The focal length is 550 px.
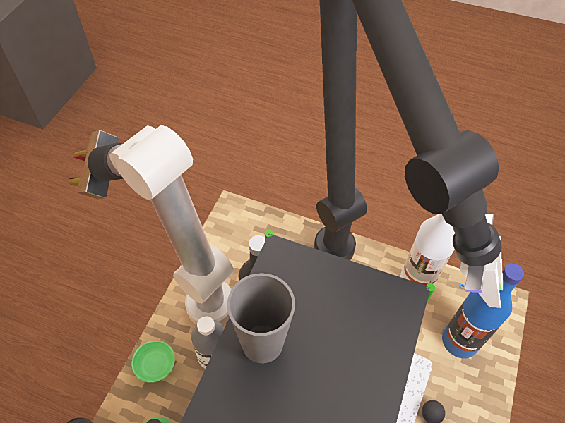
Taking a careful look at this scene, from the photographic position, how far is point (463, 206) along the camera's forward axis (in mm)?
624

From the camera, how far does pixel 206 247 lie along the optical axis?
962 millimetres

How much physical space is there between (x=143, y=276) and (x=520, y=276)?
1434 millimetres

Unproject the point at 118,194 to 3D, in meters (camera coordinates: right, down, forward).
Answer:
(-0.660, -0.070, 2.193)

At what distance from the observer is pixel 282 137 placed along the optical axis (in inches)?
93.68

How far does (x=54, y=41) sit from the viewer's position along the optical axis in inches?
89.20

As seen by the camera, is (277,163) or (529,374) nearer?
(529,374)

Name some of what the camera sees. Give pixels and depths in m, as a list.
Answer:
- bowl [153, 361]: 1.085 m
- bottle [429, 252]: 1.042 m
- ball [433, 412]: 1.002 m

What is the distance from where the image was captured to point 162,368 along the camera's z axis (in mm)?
1077

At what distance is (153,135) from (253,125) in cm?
163.6

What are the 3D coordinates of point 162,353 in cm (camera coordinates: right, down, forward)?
(-24.1, 28.5, 109.3)

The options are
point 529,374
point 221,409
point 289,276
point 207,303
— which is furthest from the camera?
point 529,374

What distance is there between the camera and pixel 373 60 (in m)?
2.671

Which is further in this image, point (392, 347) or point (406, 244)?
point (406, 244)

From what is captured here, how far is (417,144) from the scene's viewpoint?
2.040ft

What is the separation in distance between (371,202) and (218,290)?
48.86 inches

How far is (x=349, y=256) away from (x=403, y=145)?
1283 mm

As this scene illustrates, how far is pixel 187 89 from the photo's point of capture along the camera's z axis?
2534 millimetres
